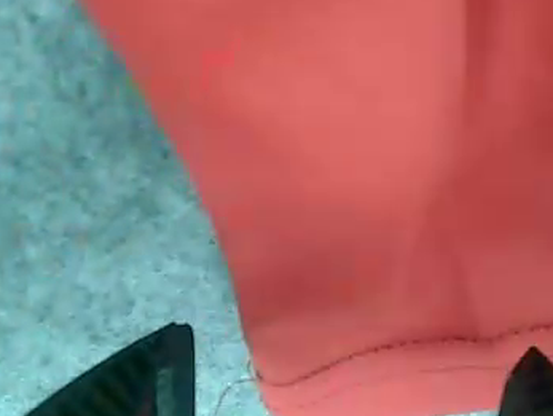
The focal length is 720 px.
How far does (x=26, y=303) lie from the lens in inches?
5.53

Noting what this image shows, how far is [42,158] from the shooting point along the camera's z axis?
12.0cm

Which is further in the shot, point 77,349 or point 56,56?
point 77,349

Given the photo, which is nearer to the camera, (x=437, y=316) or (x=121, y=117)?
(x=121, y=117)

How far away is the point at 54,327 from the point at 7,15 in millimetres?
66

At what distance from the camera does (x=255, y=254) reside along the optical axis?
0.428 feet

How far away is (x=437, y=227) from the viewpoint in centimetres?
12.6

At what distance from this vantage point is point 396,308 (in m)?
0.137

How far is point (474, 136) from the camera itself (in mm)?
115

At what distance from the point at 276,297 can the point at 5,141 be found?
0.056 metres

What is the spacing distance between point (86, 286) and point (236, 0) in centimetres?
6.4

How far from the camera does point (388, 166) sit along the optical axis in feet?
0.388

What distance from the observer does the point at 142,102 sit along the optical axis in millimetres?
114

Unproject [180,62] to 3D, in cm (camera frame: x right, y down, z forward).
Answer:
(-1.5, -2.2, 10.9)

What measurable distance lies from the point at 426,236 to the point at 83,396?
0.063 m

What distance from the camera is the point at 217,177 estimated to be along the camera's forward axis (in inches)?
4.77

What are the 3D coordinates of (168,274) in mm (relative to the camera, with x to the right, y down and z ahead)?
(-20, 13, 135)

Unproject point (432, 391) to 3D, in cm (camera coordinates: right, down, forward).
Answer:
(3.2, 3.8, 14.9)

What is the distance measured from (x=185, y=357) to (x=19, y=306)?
0.041m

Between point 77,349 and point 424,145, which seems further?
point 77,349
